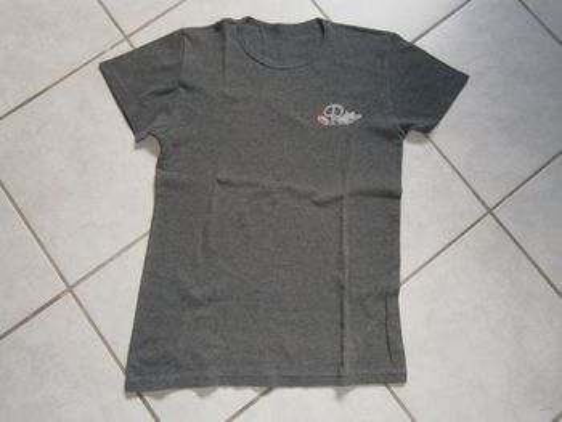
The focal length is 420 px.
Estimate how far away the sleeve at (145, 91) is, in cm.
77.5
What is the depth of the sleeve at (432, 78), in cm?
78.8
